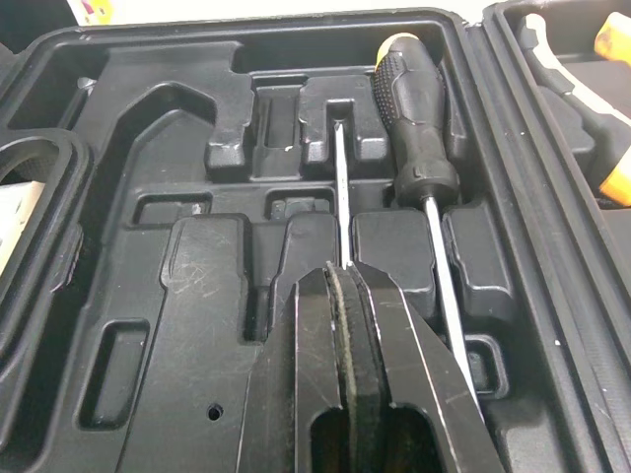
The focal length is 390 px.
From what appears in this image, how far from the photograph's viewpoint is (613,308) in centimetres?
9.1

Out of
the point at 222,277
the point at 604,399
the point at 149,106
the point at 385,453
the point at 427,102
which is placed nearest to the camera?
the point at 385,453

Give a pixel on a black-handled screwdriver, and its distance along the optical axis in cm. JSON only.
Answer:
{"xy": [408, 108], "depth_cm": 13.8}

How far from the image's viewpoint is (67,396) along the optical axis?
0.352 ft

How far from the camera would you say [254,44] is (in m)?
0.176

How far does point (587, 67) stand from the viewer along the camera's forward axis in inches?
5.78

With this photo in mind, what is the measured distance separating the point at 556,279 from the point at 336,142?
8.4cm

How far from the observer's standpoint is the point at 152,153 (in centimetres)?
15.8

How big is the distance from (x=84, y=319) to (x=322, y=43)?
0.479ft

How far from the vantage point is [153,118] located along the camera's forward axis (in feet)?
0.549

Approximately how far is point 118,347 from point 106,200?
54 mm

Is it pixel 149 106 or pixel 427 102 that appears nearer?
pixel 427 102

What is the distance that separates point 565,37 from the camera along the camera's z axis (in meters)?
0.167

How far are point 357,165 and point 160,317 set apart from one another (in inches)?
3.25

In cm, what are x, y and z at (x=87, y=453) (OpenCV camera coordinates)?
(-5.8, 5.5, 9.8)

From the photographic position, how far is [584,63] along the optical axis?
0.148 metres

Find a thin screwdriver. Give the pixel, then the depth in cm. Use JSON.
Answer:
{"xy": [342, 189], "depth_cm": 13.0}

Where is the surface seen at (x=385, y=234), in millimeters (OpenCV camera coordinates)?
(22, -1, 117)

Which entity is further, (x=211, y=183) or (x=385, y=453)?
(x=211, y=183)
